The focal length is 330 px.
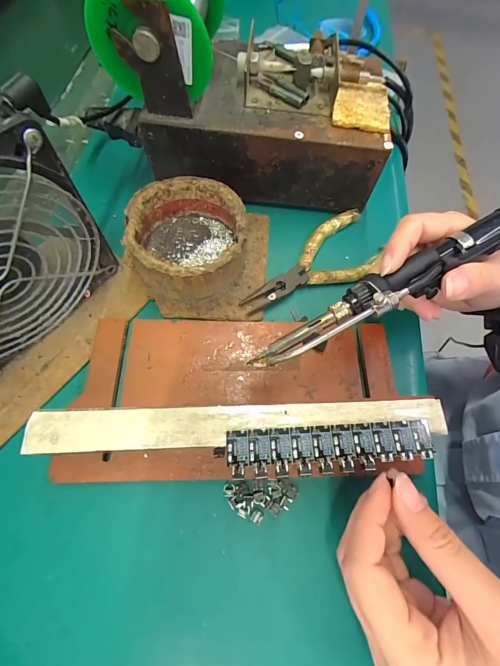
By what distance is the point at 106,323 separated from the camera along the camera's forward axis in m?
0.228

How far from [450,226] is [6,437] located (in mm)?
299

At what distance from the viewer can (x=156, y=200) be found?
0.244 meters

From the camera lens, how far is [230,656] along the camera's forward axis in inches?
6.83

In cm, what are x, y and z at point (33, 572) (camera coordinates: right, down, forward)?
(-11.3, 12.5, 18.5)

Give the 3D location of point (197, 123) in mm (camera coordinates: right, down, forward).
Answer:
(-36, -145, 219)

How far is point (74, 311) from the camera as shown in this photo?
0.237m

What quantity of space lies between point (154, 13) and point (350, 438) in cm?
24.8

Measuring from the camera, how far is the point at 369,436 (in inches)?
6.88

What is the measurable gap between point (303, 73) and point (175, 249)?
156 mm

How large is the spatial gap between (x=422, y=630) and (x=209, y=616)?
0.105 metres

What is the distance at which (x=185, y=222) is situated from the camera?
26.9 centimetres

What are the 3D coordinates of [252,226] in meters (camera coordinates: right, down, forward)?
(0.003, -0.091, 0.272)

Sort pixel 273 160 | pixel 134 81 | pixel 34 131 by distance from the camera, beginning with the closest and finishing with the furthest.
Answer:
pixel 34 131 → pixel 134 81 → pixel 273 160

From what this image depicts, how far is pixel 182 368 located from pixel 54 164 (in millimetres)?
132

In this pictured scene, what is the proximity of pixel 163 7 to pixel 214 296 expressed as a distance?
16.5 cm

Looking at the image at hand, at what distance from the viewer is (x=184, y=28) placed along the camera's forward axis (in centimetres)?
17.2

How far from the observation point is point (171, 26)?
17.2cm

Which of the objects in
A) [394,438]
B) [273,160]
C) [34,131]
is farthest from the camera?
[273,160]

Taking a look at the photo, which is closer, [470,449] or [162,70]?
[162,70]

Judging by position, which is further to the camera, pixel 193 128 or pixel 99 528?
pixel 193 128

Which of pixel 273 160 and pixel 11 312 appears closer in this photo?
pixel 11 312

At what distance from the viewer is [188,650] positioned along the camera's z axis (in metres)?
0.174
